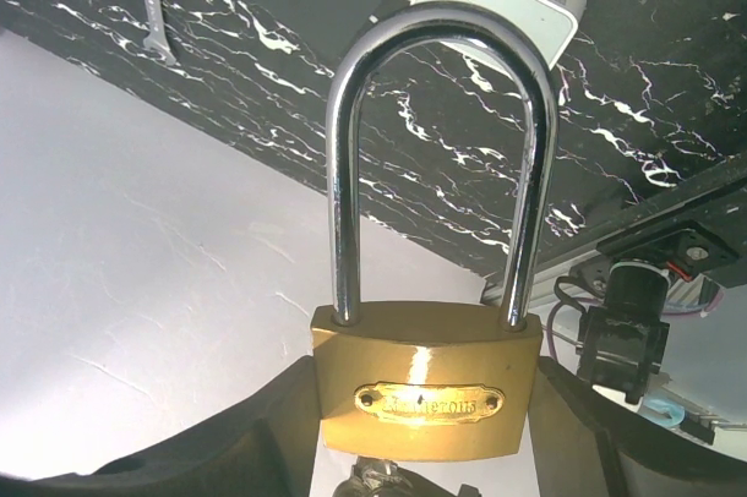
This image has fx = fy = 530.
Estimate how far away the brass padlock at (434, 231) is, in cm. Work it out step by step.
True size: about 4.6 cm
Endpoints: (333, 225), (538, 239)
Size in pixels = sqrt((538 - 333)^2 + (239 - 225)^2) = 205 px
Depth = focal length * true size / size in pixels = 530 * 4.6 / 205 = 11.9 cm
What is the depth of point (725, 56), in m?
0.327
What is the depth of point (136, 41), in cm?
54.7
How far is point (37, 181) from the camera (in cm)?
66.5
